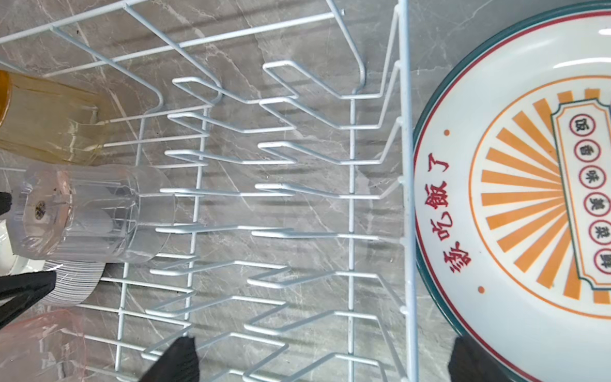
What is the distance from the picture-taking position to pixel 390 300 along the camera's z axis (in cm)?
26.1

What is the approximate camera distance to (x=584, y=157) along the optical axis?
186 millimetres

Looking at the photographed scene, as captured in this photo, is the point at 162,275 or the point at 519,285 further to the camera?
the point at 162,275

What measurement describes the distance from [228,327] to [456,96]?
0.259 meters

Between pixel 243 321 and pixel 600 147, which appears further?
pixel 243 321

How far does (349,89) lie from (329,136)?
0.134 feet

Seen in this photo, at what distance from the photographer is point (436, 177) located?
0.214m

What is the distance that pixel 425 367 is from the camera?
0.811 ft

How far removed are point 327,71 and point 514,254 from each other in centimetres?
19.6

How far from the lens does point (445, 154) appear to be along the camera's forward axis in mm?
213

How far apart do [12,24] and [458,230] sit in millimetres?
699

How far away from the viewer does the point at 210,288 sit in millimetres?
336

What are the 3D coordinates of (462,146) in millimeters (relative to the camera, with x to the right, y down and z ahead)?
(100, -27, 212)

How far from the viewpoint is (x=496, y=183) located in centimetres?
20.6

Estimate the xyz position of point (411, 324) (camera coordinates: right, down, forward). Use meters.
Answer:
(0.044, 0.050, 0.145)

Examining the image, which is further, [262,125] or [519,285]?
[262,125]

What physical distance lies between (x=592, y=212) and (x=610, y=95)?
63mm

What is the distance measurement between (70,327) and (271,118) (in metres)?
0.295

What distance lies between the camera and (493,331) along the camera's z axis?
0.193 m

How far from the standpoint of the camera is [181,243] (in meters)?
0.357

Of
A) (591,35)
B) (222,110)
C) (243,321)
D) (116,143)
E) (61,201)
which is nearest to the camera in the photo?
(591,35)

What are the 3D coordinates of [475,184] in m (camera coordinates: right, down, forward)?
(0.106, -0.004, 0.211)

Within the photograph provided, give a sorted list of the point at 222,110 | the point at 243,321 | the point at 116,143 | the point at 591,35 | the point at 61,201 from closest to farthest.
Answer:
the point at 591,35 < the point at 61,201 < the point at 243,321 < the point at 222,110 < the point at 116,143
